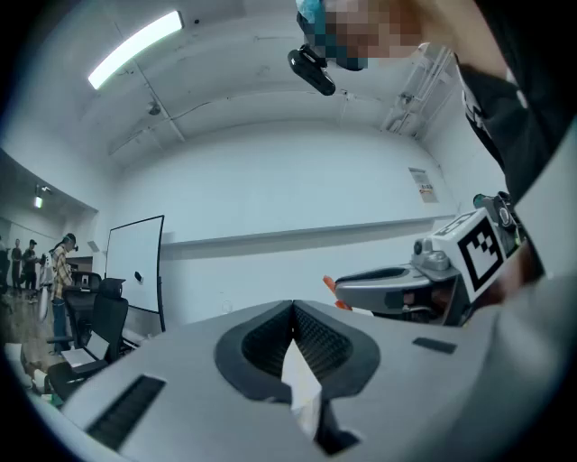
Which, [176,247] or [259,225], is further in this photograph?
[176,247]

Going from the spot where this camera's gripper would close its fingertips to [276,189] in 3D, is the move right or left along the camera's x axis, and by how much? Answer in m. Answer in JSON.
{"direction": "left", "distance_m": 0.133}

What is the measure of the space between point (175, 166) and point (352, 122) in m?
2.533

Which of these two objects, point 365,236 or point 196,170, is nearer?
point 365,236

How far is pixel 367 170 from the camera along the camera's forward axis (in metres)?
1.282

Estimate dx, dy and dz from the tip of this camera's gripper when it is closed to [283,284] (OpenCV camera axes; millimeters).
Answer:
(-62, 424, 1053)

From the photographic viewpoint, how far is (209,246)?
50.05 inches

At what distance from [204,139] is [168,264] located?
1.720 m

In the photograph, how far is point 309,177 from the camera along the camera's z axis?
127.0 cm

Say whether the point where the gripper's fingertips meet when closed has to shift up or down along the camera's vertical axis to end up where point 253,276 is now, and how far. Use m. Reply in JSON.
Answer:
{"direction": "down", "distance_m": 0.363}

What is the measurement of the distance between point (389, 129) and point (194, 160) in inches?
109.78

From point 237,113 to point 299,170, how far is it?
3.985 ft

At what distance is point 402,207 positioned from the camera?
1166 millimetres

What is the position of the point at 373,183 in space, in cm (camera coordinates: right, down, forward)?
(87.6, -49.8, 124.1)

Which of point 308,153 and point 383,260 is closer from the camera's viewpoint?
point 383,260

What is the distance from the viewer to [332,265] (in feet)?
3.882

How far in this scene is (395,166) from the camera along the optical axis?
1.302 metres

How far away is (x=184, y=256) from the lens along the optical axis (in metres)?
1.256

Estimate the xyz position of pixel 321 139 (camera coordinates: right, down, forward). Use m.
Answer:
(0.377, -1.091, 1.410)

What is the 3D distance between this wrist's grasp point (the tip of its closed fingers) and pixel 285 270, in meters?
1.123

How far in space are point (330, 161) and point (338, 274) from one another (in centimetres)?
114.2

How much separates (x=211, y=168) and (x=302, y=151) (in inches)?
41.40

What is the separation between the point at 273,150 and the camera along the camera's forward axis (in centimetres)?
137.9

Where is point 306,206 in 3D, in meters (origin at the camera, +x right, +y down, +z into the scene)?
(0.155, -0.224, 1.189)

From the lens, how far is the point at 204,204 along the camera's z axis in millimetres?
1236
